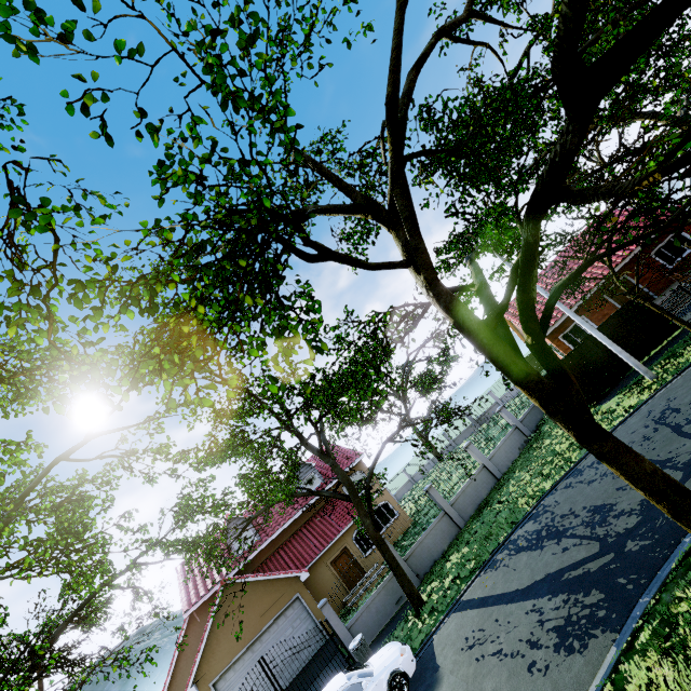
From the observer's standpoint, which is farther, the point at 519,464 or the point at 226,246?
the point at 519,464

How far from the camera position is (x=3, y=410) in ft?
29.9

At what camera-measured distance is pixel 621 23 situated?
693 centimetres

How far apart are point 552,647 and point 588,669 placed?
3.70ft

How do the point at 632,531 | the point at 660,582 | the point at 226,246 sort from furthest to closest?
1. the point at 632,531
2. the point at 660,582
3. the point at 226,246

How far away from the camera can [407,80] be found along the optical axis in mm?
7098

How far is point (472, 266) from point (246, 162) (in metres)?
5.43

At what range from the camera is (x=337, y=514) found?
25.0 m

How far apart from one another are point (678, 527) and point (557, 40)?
9.73 metres

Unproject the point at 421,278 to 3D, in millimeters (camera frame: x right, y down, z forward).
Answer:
(1327, -1176, 6023)

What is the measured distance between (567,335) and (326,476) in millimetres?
20376

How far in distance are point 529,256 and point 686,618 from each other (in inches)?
262

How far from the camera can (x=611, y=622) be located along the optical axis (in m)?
6.71

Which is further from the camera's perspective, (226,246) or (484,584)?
(484,584)

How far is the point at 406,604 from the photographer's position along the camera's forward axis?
15.1 meters

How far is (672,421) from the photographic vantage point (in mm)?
10773

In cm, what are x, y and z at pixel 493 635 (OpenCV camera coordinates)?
(389, 759, 905)

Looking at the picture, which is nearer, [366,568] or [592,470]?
[592,470]

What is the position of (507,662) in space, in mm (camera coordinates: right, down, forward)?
(3722, 7259, 7914)

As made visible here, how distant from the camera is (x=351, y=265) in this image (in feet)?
20.3

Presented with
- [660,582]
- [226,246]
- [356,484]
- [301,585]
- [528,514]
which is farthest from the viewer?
[301,585]

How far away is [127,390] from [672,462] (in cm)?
1711

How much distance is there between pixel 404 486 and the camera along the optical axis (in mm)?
44406
